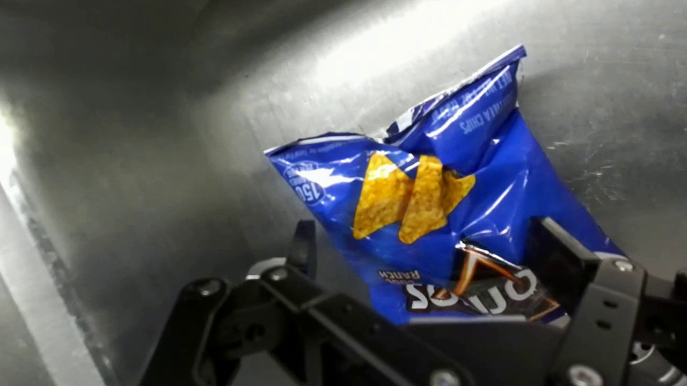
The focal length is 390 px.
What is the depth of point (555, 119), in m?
0.19
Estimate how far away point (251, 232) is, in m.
0.22
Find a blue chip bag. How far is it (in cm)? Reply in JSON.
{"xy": [423, 199], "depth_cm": 16.8}
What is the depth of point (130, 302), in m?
0.14
